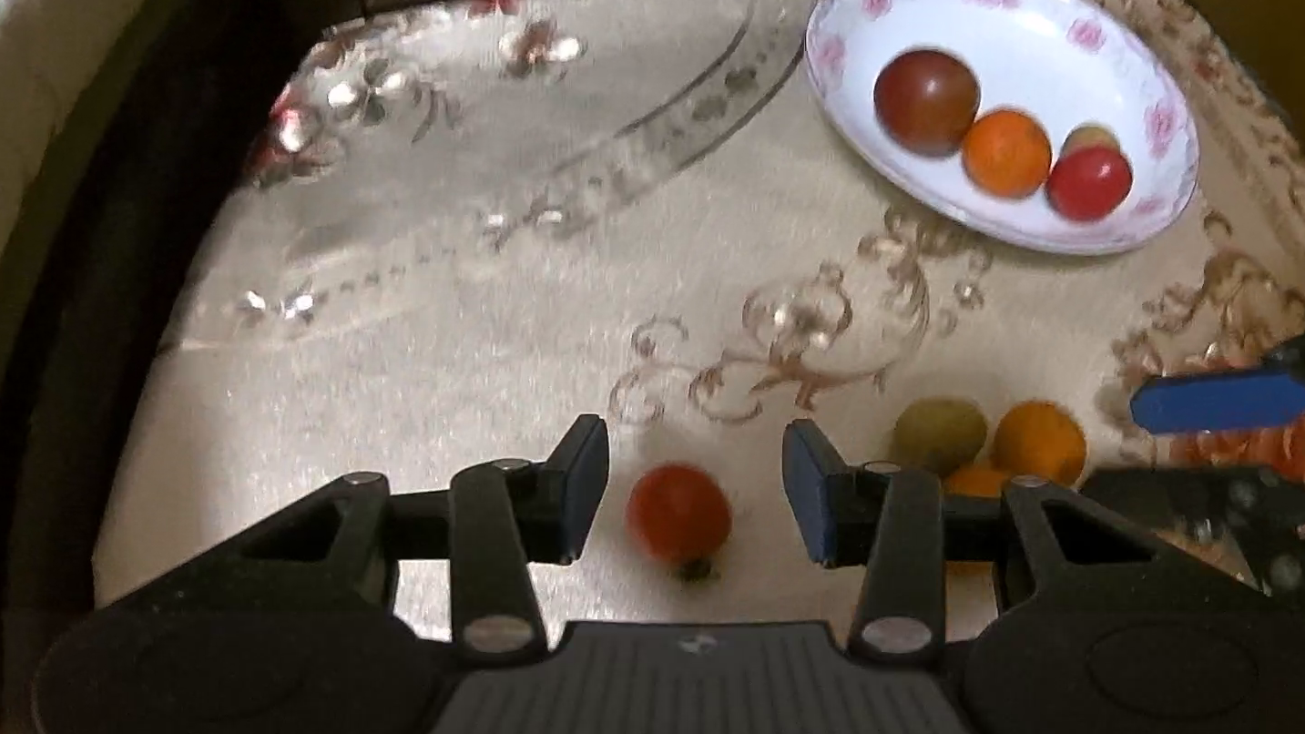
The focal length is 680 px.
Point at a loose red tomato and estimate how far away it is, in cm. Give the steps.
Position in the image: (679, 520)
Endpoints: (635, 485), (724, 546)
Span in pixels = √((724 - 635)² + (546 - 485)²) = 108 px
Actual span ≈ 2.9 cm
Distance = focal length × actual span / span in pixels = 680 × 2.9 / 108 = 18.3 cm
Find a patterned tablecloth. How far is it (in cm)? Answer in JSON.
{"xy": [473, 300], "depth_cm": 22.6}
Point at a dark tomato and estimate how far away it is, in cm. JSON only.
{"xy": [925, 101], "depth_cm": 23.4}
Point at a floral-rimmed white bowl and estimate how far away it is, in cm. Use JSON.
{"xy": [1137, 45], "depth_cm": 26.3}
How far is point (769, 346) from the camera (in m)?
0.22
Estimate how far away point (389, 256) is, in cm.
23.4
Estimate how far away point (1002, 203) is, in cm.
24.4
